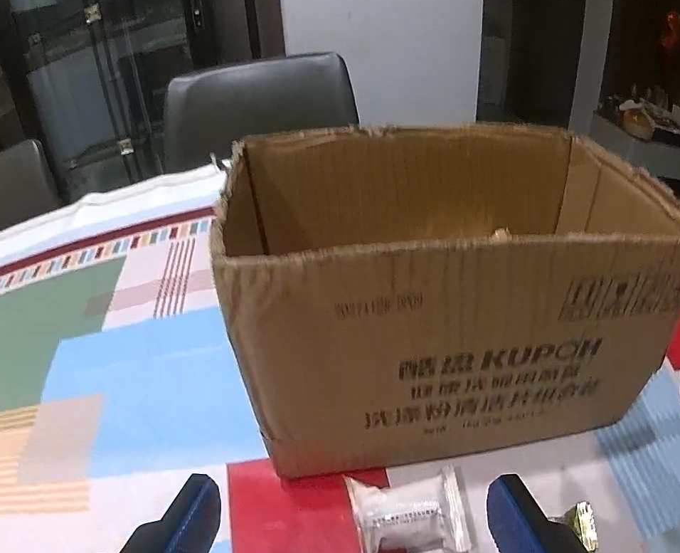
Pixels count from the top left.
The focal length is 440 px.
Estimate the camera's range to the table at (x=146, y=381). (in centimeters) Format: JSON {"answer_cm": 30.5}
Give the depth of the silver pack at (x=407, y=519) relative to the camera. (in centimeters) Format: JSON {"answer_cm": 19.0}
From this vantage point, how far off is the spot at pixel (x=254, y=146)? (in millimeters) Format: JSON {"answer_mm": 261}
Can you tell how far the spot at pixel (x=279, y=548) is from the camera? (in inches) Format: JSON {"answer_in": 8.0}
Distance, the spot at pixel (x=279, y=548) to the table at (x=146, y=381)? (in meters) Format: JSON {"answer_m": 0.169}
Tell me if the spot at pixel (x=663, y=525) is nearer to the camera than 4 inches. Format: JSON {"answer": false}
